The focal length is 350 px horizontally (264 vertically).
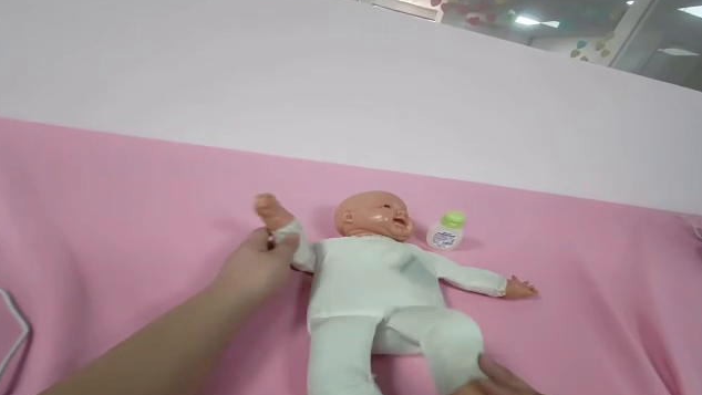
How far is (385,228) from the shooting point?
0.514 metres

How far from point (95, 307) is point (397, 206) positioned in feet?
1.276

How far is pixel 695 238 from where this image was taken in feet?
3.024

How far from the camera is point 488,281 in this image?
49.8 cm

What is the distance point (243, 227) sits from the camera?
0.600m

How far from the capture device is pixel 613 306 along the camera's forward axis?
1.731ft

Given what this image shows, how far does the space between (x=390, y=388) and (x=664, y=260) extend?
762mm

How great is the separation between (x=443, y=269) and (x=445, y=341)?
208mm

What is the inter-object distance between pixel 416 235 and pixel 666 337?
0.423m

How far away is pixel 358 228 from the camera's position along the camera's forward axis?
0.525m

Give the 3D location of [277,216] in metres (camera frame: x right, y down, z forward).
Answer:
(-0.091, 0.032, 0.462)

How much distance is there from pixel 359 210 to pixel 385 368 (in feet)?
0.877

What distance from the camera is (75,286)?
0.448 meters

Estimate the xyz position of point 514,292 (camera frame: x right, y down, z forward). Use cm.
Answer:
(24.6, 19.0, 51.1)

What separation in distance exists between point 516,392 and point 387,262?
9.59 inches

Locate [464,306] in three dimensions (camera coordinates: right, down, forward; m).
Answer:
(0.162, 0.206, 0.489)

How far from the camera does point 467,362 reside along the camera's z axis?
0.281 m

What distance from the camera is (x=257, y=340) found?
37.6 cm
